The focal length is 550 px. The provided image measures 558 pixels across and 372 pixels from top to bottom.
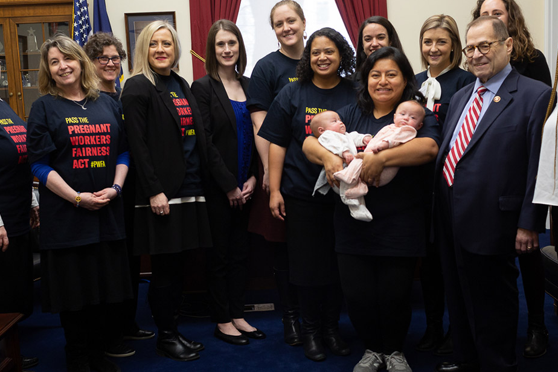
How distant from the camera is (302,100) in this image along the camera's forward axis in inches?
103

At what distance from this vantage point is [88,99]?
2519 mm

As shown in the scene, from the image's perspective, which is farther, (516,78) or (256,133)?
(256,133)

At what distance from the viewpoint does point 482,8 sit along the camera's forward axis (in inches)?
110

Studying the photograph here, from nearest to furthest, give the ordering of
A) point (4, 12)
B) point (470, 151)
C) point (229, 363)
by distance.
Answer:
point (470, 151), point (229, 363), point (4, 12)

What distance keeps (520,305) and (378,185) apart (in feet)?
5.64

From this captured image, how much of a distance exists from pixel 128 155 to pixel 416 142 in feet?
4.47

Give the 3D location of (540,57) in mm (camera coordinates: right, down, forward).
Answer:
(1263, -619, 2668)

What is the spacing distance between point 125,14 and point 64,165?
4.04m

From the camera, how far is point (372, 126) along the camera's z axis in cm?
234

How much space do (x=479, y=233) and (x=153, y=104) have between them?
1.57 metres

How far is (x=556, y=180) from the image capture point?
188cm

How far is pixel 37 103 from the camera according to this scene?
2402 millimetres

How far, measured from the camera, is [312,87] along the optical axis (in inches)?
104

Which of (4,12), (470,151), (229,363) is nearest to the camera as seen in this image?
(470,151)

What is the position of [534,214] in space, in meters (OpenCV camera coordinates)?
(0.92, 0.10, 1.97)

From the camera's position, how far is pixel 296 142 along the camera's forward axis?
8.70 ft

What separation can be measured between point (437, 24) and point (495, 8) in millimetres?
362

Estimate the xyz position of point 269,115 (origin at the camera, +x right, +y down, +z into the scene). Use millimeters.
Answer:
(-48, -340, 2674)

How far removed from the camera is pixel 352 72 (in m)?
2.72

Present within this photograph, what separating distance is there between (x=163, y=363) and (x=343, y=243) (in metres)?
1.11

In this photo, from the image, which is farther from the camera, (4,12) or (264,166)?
(4,12)

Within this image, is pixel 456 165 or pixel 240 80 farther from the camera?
pixel 240 80
